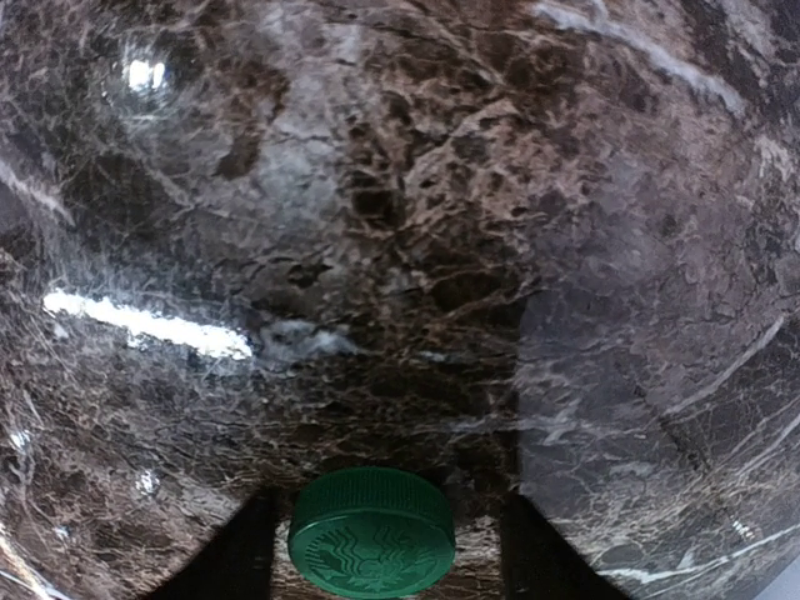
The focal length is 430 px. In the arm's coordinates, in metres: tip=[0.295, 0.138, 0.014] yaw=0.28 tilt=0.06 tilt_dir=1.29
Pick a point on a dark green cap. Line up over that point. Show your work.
Dark green cap: at (373, 531)
Going straight down, the gripper lands at: (389, 518)
Error right in the image: about -0.003 m
Error up in the image: about 0.006 m (measured parallel to the ground, though from here the point appears below the landing spot)
Image right, in the arm's axes = (cos(yaw), sin(yaw)) = (cos(0.28), sin(0.28)) = (0.961, 0.276)
Image up, in the arm's axes = (-sin(yaw), cos(yaw)) = (-0.276, 0.961)
Move = error right * image right + error up * image up = -0.003 * (0.961, 0.276) + 0.006 * (-0.276, 0.961) = (-0.005, 0.005) m
Goal = tip + move = (0.295, 0.138) + (-0.005, 0.005) = (0.290, 0.143) m
Length of the move = sqrt((-0.005)^2 + 0.005^2) = 0.007 m
Lined up already (within 0.02 m)? 0.007 < 0.02, so yes
